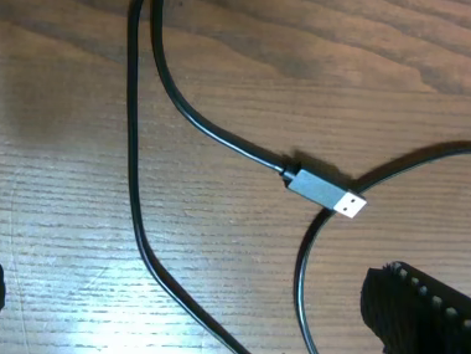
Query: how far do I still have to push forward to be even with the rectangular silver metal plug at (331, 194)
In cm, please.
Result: 9.5 cm
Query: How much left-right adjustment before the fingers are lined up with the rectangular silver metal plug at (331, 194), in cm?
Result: right: 7.2 cm
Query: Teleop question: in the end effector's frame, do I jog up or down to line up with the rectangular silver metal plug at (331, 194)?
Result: down
